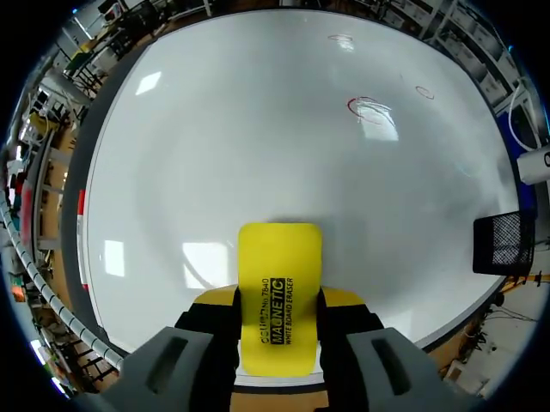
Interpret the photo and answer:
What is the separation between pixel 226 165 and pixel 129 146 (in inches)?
5.41

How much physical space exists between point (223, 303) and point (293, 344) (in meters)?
0.05

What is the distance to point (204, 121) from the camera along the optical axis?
14.7 centimetres

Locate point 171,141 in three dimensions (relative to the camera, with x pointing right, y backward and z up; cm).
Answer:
(-10.5, -14.5, 6.7)

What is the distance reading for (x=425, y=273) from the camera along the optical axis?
0.405ft

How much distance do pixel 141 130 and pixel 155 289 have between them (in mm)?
174

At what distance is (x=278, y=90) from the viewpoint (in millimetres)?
151

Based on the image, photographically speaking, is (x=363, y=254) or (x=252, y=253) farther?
(x=363, y=254)

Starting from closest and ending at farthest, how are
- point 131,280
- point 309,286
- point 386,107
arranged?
point 309,286 < point 131,280 < point 386,107

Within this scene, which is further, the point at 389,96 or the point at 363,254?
the point at 389,96

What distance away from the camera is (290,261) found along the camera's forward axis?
0.314 feet

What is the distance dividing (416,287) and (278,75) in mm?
255

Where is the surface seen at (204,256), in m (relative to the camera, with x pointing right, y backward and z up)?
(-0.058, -0.130, -0.036)

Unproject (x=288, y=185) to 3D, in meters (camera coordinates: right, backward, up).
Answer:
(0.007, -0.136, 0.018)

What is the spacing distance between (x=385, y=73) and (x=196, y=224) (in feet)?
0.93

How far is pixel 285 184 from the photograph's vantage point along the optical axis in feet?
0.45

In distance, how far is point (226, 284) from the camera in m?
0.13

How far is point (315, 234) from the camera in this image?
3.88 inches

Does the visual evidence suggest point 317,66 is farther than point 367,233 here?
Yes

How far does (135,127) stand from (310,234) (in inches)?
9.06

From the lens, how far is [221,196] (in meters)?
0.14

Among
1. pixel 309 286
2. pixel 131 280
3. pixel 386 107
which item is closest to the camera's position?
pixel 309 286

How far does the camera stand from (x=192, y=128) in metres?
0.15
